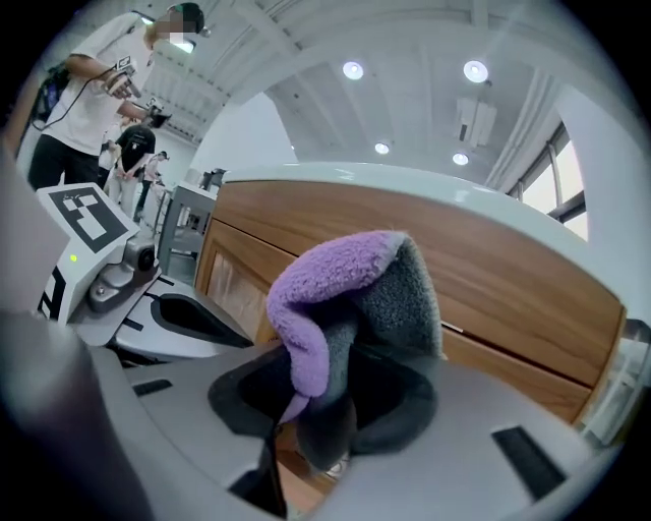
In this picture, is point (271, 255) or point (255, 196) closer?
point (271, 255)

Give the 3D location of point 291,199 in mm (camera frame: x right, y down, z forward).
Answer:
(-35, -66, 153)

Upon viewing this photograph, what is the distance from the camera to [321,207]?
0.435 feet

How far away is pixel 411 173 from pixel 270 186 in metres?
0.158

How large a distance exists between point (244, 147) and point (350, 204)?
395.9 centimetres

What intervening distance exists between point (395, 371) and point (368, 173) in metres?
0.139

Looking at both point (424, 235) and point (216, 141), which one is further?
point (216, 141)

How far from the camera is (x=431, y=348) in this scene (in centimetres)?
7.5

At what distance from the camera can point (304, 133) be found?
423.2 cm

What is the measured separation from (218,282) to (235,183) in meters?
0.174

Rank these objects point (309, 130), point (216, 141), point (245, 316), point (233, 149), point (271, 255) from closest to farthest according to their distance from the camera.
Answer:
point (271, 255) < point (245, 316) < point (216, 141) < point (233, 149) < point (309, 130)

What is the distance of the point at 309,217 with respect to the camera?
138 mm

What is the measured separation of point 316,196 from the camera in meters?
0.137

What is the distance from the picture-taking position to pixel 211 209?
2.582 feet

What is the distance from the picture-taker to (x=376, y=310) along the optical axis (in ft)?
0.291

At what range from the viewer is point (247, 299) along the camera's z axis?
181 mm

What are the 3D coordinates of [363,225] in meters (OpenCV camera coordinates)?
(0.029, -0.028, 0.112)

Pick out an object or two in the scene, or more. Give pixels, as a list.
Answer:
- cabinet panel (510, 295)
- cloth (342, 281)
